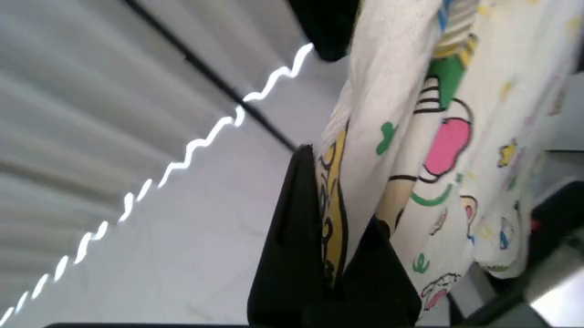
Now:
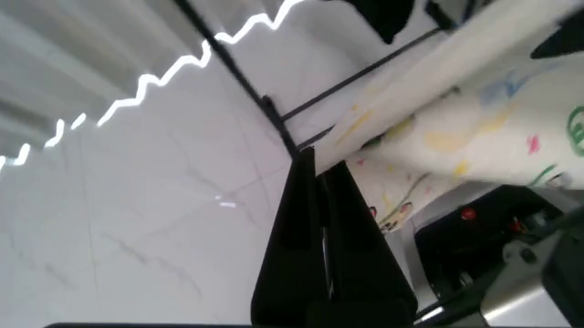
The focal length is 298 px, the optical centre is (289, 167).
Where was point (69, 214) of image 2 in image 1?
[143, 279]
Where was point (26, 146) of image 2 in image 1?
[104, 223]
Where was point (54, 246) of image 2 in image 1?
[133, 311]
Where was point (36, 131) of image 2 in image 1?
[111, 208]
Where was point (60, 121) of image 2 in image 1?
[128, 195]
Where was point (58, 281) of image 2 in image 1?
out of view
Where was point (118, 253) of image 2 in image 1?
[188, 311]
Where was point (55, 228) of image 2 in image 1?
[132, 294]
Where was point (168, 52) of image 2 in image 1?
[209, 116]
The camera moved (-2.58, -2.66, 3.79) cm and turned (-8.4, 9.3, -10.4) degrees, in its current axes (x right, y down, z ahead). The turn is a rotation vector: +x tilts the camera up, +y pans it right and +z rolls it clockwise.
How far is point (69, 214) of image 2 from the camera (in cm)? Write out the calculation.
Match in image 1: (143, 279)
Lens distortion: small
Corrected for the turn = (143, 279) rotated by (8.4, -9.3, 10.4) degrees = (69, 206)
Disparity in y = 206 - 214 = -8 px, too small to triangulate
Depth by eye ≈ 132.4 cm
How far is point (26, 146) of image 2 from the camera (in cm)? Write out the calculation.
Match in image 1: (104, 223)
Lens distortion: small
Corrected for the turn = (104, 223) rotated by (8.4, -9.3, 10.4) degrees = (27, 140)
Disparity in y = 140 - 146 = -6 px, too small to triangulate
Depth by eye ≈ 146.1 cm
